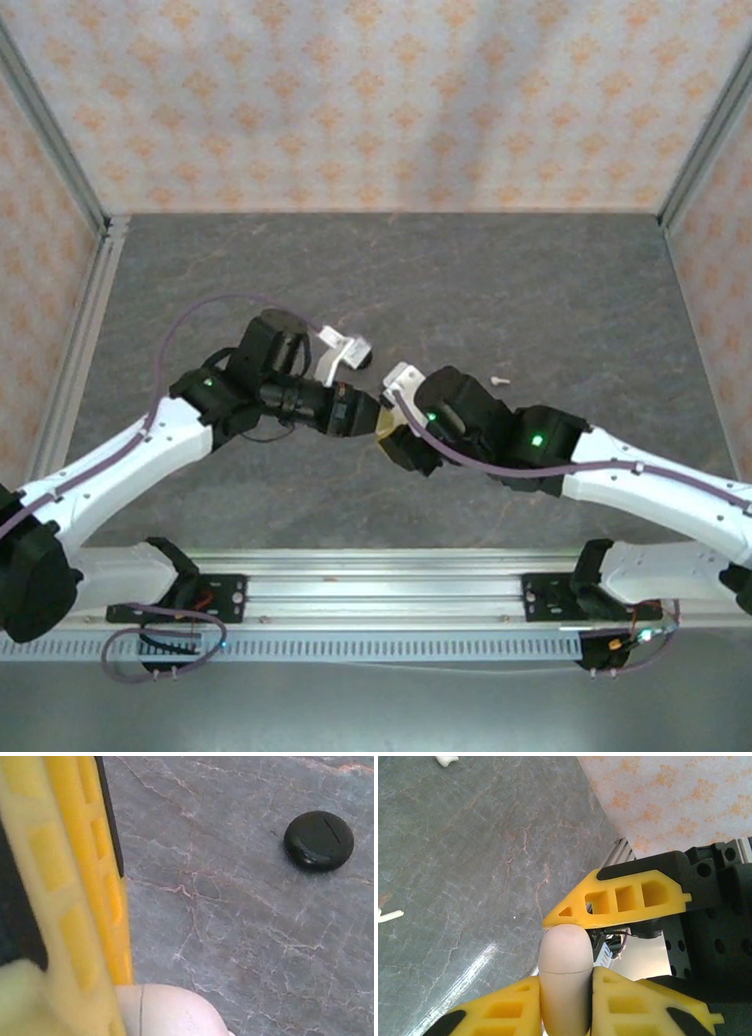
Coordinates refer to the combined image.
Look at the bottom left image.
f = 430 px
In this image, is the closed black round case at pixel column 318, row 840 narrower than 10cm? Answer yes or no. Yes
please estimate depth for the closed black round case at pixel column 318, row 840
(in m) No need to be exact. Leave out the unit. 0.31
